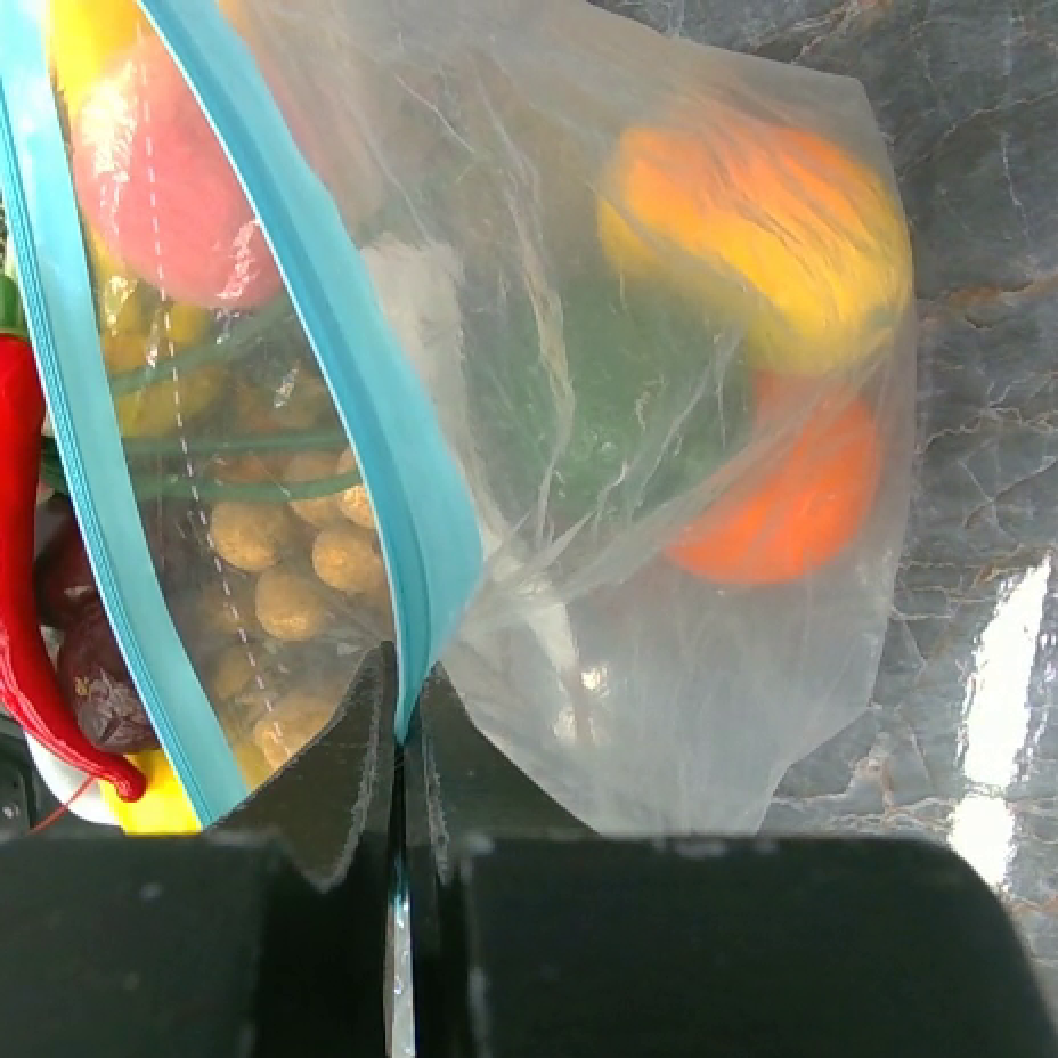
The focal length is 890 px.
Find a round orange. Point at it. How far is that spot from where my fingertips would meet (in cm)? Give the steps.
Where the fingertips would meet: pixel (403, 674), depth ≈ 14.9 cm
Round orange: pixel (787, 518), depth ≈ 29.8 cm
Ahead = object depth − fingertip depth = 29.8 − 14.9 = 14.9 cm
Right of the fingertips ≈ 12.7 cm
Down from the fingertips ≈ -3.1 cm
Distance = √(ahead² + right² + down²) = √(14.9² + 12.7² + (-3.1)²) = 19.8 cm
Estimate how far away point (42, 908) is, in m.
0.032
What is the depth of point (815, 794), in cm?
33.7
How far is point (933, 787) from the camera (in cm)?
31.4
